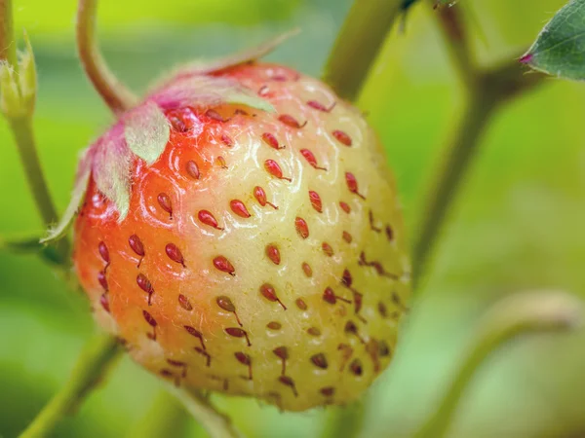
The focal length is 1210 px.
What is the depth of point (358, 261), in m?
0.08
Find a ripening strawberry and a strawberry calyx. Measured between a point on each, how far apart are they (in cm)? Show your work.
Ripening strawberry: pixel (246, 237), depth ≈ 7.5 cm
Strawberry calyx: pixel (156, 128), depth ≈ 7.6 cm
Difference in the image plane ≈ 0.9 cm
Depth difference = 7.6 - 7.5 = 0.1 cm
Total distance = √(difference in the image plane² + depth difference²) = √(0.9² + 0.1²) = 0.9 cm
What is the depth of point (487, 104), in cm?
10.3
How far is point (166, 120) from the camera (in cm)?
7.6
